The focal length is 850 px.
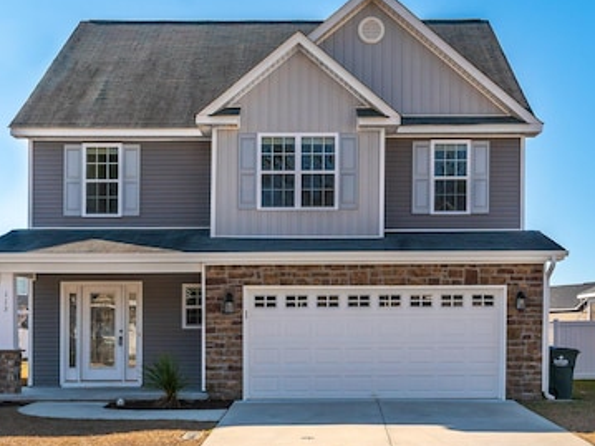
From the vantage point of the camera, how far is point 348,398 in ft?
52.8

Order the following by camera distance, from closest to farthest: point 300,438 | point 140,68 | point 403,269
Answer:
point 300,438 → point 403,269 → point 140,68

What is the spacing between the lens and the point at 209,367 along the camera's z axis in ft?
52.9

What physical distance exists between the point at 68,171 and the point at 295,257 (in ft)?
19.6

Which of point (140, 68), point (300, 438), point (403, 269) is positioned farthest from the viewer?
point (140, 68)

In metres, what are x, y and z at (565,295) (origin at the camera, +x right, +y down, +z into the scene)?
(16.92, 4.60, 52.89)

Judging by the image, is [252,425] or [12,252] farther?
[12,252]

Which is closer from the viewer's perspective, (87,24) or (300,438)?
(300,438)

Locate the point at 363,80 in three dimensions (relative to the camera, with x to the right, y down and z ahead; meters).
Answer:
(1.45, -3.12, 18.55)

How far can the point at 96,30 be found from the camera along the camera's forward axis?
73.5 feet

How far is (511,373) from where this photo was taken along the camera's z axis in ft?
52.5

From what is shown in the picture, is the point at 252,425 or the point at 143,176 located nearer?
the point at 252,425

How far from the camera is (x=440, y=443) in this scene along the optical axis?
11.5 m

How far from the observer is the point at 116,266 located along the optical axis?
16.4 metres

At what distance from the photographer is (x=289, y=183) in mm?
17293

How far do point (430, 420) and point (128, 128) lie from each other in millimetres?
9236

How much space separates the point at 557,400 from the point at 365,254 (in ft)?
15.1

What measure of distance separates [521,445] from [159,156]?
10642mm

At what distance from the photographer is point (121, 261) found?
1631cm

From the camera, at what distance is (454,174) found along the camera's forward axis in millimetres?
18203

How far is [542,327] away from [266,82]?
7.31m

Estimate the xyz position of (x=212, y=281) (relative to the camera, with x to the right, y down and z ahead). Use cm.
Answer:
(-159, 110, 1627)

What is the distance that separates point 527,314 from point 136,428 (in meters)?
7.60
